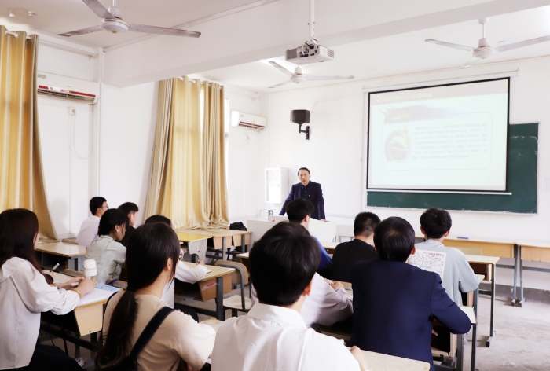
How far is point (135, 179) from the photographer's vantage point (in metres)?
5.98

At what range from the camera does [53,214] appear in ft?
16.8

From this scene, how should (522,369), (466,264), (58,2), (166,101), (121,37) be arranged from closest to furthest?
(466,264) → (522,369) → (58,2) → (121,37) → (166,101)

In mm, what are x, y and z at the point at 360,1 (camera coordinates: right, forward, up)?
(723, 3371, 1563)

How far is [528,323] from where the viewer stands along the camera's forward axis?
4363mm

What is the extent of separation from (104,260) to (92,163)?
2953mm

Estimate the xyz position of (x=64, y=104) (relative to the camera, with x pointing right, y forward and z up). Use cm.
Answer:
(-276, 521, 106)

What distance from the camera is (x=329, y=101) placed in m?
7.27

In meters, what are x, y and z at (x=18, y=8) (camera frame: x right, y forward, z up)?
(-2.73, 4.23, 1.88)

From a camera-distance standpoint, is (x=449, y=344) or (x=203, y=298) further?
(x=203, y=298)

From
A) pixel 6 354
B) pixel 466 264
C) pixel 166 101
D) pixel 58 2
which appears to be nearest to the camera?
pixel 6 354

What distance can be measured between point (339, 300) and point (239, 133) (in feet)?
19.3

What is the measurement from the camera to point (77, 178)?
17.6 ft

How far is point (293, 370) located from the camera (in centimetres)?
93

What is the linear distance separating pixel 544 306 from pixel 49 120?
671 cm

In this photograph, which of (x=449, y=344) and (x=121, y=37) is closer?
(x=449, y=344)

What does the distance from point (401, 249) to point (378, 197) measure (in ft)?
16.5

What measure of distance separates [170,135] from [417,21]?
412cm

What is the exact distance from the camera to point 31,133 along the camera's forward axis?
4.72 meters

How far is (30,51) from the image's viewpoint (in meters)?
4.74

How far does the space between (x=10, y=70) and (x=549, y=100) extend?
22.4 feet

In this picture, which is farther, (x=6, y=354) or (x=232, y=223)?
(x=232, y=223)

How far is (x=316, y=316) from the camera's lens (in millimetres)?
2121
